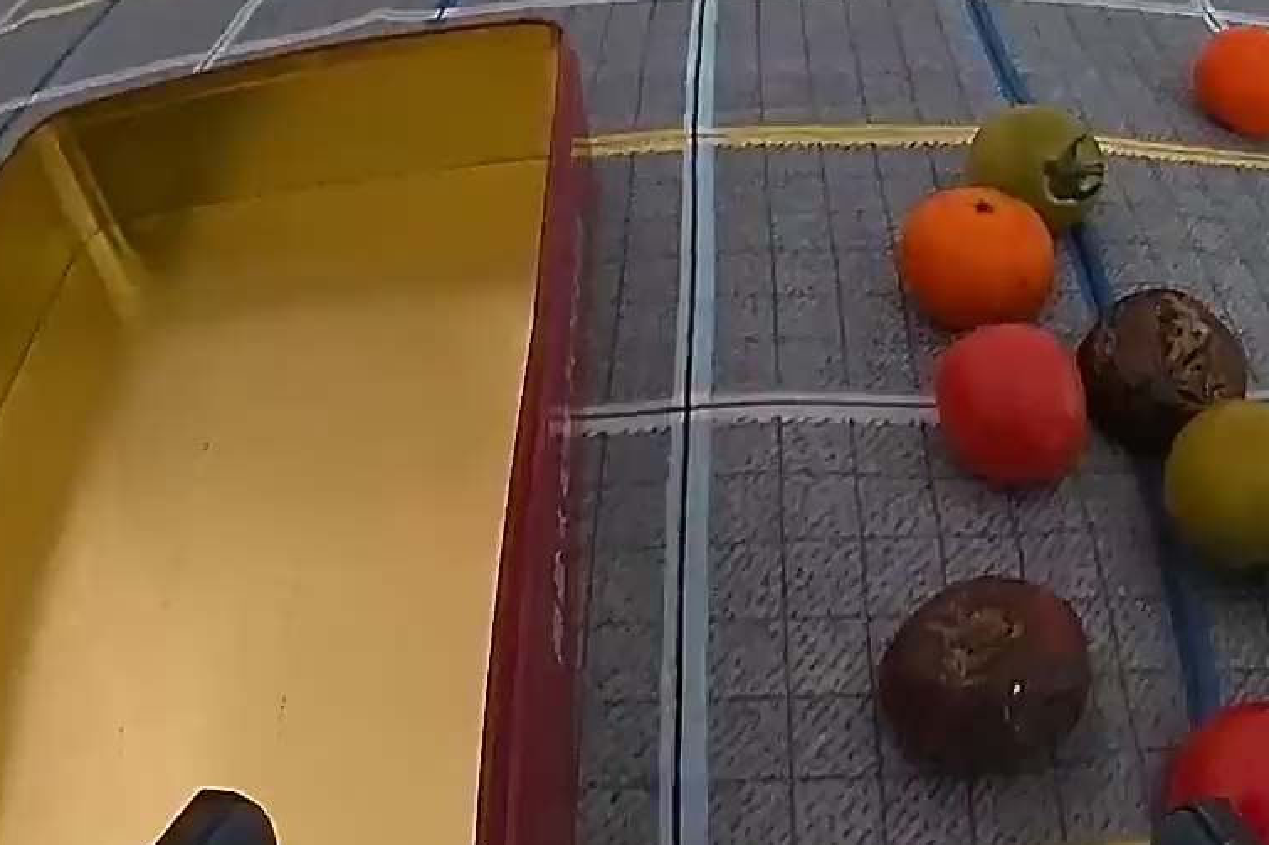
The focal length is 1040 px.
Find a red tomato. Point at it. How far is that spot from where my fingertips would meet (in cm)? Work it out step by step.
Where the fingertips would meet: at (705, 767), depth ~ 13.1 cm
Red tomato: at (1007, 388), depth ~ 20.0 cm
Forward = object depth - fingertip depth = 20.0 - 13.1 = 6.9 cm
Right of the fingertips ~ 6.0 cm
Down from the fingertips ~ -5.6 cm
Distance = sqrt(forward**2 + right**2 + down**2) = sqrt(6.9**2 + 6.0**2 + (-5.6)**2) = 10.7 cm
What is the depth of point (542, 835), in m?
0.147
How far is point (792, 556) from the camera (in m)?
0.207
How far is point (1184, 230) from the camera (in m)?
0.263
